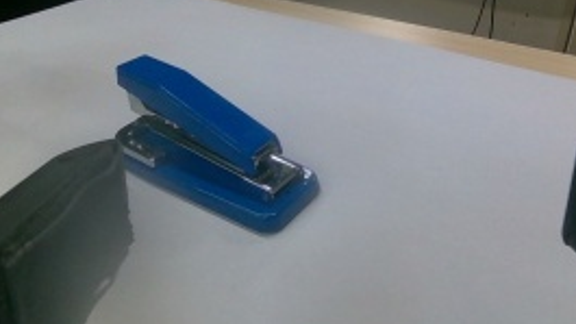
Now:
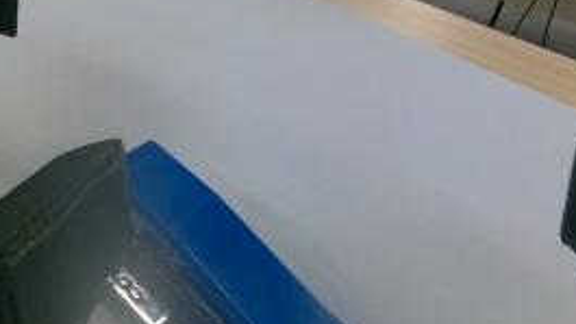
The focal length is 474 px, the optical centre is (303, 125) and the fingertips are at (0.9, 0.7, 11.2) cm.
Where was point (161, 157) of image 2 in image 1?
[152, 63]
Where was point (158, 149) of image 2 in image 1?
[149, 59]
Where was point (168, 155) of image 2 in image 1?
[156, 61]
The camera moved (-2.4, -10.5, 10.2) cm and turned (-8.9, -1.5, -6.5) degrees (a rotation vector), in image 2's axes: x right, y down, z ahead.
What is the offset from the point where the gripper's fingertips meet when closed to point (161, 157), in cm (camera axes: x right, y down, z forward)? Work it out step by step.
Match in image 1: (152, 63)
Lens distortion: small
With the camera's turn undone = (152, 63) rotated by (8.9, 1.5, 6.5) degrees = (173, -30)
Shift in y = -30 − 157 = -187 px
Pixels from centre = -30 − 125 = -155 px
Depth = (focal length × move down − pixels from centre × move ahead) / shift = (474 × (-10.5) − (-155) × 10.2) / (-187) = (-4977 − (-1581)) / (-187) = -3396 / (-187) = 18.2 cm
Right of the camera = (x − centre x) × depth / focal length = (161 − 303) × 18.2 / 474 = -5.5 cm
Down from the camera = (y − centre y) × depth / focal length = (157 − 125) × 18.2 / 474 = 1.2 cm
Offset = (right, down, depth) − fingertips = (-5.5, 1.2, 18.2) − (0.9, 0.7, 11.2) = (-6.4, 0.5, 7.0) cm
If I closed now, would that point be between the fingertips? no
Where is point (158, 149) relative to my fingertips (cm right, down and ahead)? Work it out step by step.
Match in image 1: (149, 59)
Lens distortion: small
With the camera's turn undone = (149, 59) rotated by (8.9, 1.5, 6.5) degrees = (170, -34)
Shift in y = -34 − 149 = -183 px
Pixels from centre = -34 − 125 = -159 px
Depth = (focal length × move down − pixels from centre × move ahead) / shift = (474 × (-10.5) − (-159) × 10.2) / (-183) = (-4977 − (-1621.8)) / (-183) = -3355.2 / (-183) = 18.3 cm
Right of the camera = (x − centre x) × depth / focal length = (158 − 303) × 18.3 / 474 = -5.6 cm
Down from the camera = (y − centre y) × depth / focal length = (149 − 125) × 18.3 / 474 = 0.9 cm
Offset = (right, down, depth) − fingertips = (-5.6, 0.9, 18.3) − (0.9, 0.7, 11.2) = (-6.5, 0.2, 7.1) cm
If I closed now, would that point be between the fingertips? no
